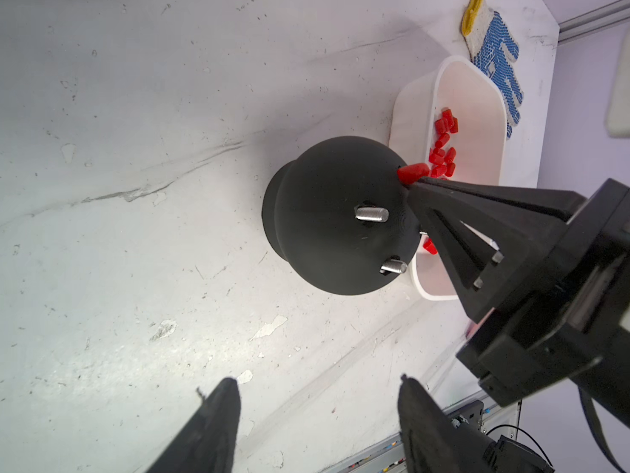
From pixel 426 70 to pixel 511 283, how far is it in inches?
12.89

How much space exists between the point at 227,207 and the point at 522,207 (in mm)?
203

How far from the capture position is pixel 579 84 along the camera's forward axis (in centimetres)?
59.5

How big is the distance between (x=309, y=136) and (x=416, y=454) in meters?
0.248

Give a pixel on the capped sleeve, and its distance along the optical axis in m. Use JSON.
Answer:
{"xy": [412, 172], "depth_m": 0.182}

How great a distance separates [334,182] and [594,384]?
150mm

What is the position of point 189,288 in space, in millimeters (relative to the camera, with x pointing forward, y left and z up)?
(231, 100, -38)

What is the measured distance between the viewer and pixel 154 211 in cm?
21.2

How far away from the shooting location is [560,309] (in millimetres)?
114

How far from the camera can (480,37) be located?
0.411 meters

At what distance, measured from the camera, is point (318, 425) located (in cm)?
32.3

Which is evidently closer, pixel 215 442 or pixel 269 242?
pixel 215 442

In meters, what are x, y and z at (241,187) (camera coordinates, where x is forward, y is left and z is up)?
(0.246, 0.062, 0.039)

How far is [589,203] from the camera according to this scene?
125 millimetres

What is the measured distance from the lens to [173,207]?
21.9cm

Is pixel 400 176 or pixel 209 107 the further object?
pixel 209 107

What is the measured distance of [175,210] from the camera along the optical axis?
0.220m

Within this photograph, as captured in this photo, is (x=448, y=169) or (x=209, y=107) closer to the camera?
(x=209, y=107)
